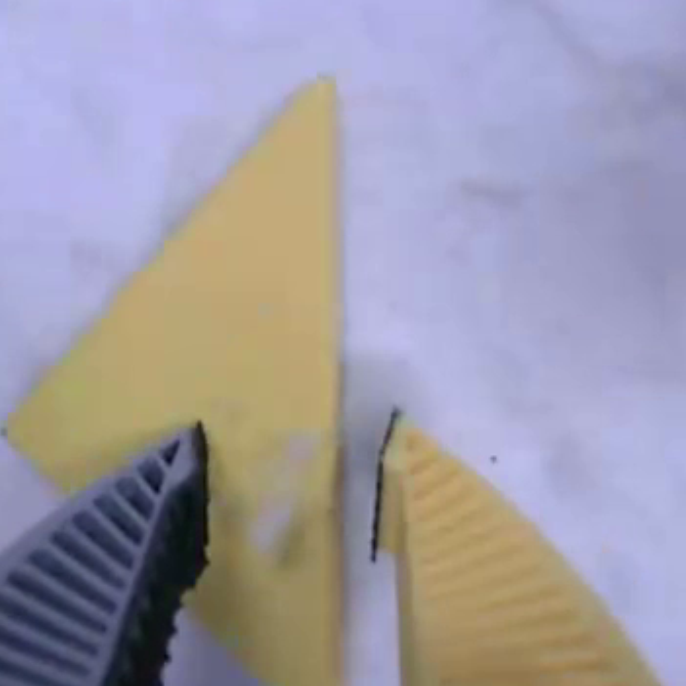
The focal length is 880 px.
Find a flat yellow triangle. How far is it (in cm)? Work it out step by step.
Location: (241, 343)
Endpoints: (10, 412), (340, 410)
Size in pixels = sqrt((340 - 10)^2 + (412 - 410)^2) = 330 px
Actual size: about 5.0 cm
Distance from the camera = focal length * actual size / size in pixels = 880 * 5.0 / 330 = 13.3 cm
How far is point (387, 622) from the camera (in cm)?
13.0
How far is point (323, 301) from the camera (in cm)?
11.9
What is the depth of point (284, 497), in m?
0.126
